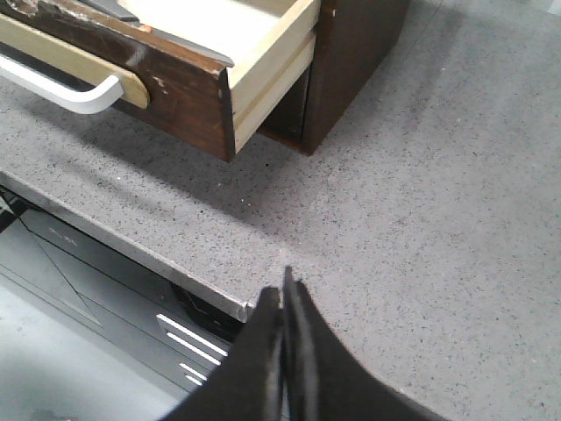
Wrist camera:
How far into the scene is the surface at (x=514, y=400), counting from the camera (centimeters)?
32.2 cm.
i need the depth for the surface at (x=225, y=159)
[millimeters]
Maybe 295 mm.
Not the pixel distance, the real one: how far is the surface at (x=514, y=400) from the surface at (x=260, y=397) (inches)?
The distance is about 13.1 in.
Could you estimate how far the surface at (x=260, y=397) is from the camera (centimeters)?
It's roughly 6.6 cm from the lens.
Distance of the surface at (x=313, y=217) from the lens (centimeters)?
I'd say 40.8 cm.
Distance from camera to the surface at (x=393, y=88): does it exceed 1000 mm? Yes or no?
No.
